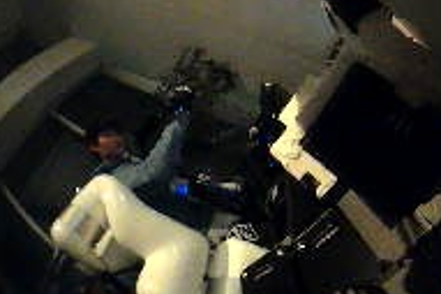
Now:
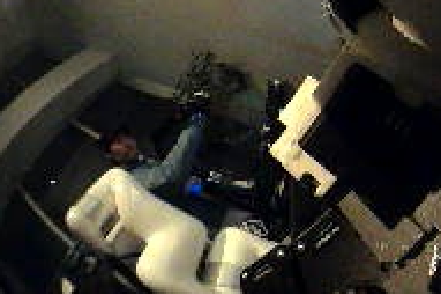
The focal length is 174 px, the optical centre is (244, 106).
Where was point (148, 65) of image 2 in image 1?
[133, 59]
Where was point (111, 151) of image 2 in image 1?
[98, 146]
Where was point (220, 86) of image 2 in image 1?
[207, 84]
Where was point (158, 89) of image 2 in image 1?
[142, 82]
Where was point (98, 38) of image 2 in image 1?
[83, 26]
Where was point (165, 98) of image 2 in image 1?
[148, 92]
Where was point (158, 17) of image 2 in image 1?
[146, 9]
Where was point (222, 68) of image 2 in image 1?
[211, 66]
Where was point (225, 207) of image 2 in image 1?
[212, 210]
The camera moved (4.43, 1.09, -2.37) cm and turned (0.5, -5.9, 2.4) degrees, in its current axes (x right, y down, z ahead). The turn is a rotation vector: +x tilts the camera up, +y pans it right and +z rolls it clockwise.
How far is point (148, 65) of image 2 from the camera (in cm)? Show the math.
In image 1: (133, 59)
Lens distortion: too large to triangulate
Estimated depth ~ 247.0 cm
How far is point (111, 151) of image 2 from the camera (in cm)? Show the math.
In image 1: (98, 146)
Lens distortion: too large to triangulate
Estimated depth ~ 82.0 cm
